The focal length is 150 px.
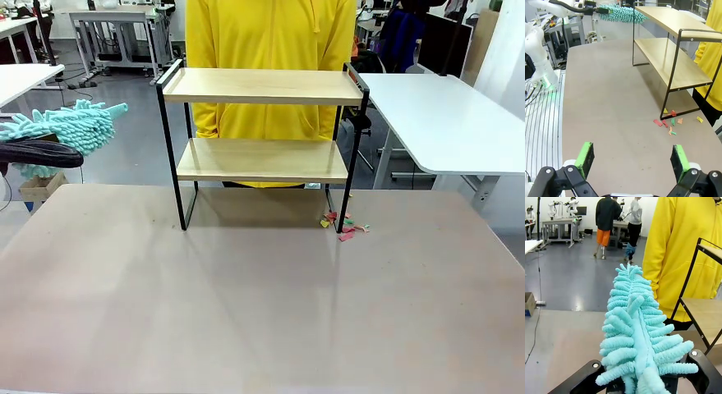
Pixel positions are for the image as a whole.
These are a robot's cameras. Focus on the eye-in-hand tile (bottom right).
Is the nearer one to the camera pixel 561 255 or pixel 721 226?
pixel 721 226

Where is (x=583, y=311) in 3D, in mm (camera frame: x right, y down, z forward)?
(-516, 210, 1884)

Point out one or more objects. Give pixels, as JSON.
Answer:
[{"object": "teal fluffy duster", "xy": [635, 332]}]

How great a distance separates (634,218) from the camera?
2721 mm

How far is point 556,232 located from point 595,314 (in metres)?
3.94

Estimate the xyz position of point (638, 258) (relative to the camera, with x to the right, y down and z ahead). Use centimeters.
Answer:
(37.9, -93.4, 369.5)

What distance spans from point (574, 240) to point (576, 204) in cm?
117.7

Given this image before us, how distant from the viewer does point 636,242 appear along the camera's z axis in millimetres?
3144

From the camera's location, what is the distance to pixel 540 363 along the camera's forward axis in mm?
1178

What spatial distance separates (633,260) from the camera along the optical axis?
3.50 meters

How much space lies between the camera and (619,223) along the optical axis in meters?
3.73

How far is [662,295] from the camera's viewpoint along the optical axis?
710 mm

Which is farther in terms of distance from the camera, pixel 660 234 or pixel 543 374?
pixel 543 374

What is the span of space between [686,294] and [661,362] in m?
0.67

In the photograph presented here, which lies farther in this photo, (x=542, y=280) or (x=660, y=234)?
(x=542, y=280)

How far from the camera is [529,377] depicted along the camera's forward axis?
1027 millimetres

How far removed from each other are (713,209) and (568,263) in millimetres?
3051

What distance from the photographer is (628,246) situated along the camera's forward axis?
3.21m
